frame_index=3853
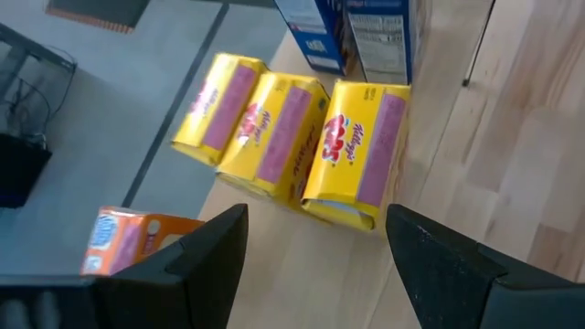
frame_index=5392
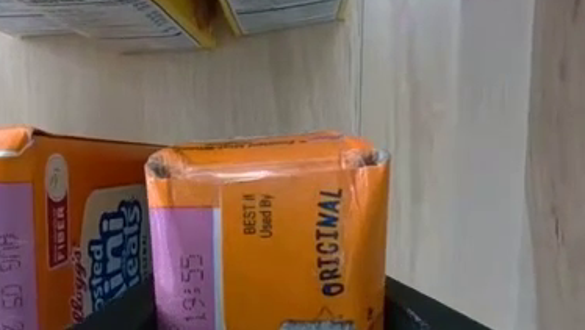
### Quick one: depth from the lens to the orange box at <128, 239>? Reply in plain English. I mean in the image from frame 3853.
Roughly 186 millimeters.

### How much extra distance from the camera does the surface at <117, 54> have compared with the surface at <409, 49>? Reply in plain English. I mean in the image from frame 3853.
The gap is 2065 millimeters.

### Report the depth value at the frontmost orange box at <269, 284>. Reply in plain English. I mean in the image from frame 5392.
Maybe 84 millimeters.

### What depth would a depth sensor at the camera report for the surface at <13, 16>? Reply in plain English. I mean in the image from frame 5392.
Estimated at 176 millimeters.

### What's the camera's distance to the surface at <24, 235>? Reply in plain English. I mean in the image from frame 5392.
Somewhere near 91 millimeters.

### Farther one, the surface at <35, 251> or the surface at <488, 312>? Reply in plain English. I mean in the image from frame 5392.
The surface at <488, 312> is further.

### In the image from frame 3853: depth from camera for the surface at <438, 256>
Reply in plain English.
Around 74 millimeters.

